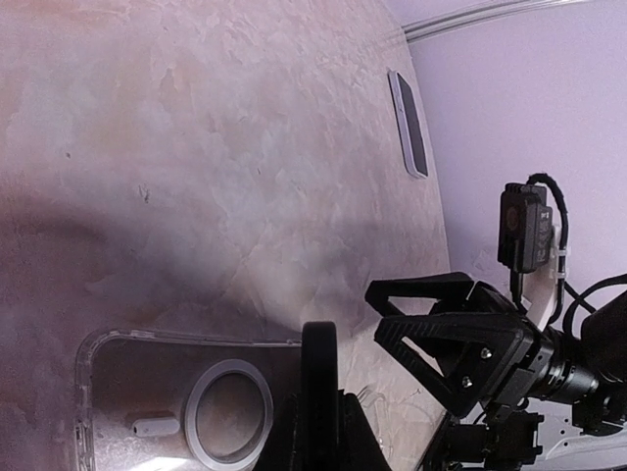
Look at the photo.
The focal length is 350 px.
Pixel 113,307 lies at roughly 10.9 cm from the camera.
Looking through the camera, pixel 165,264 is about 13.2 cm away.
The estimated depth of pixel 533,291 from the camera is 19.2 cm.
Depth-wise, of pixel 527,440 and pixel 610,196, the nearer is pixel 527,440.
In camera coordinates, pixel 112,156 has a depth of 11.6 cm.
Measured from the camera, pixel 234,259 is 16.5 cm away.
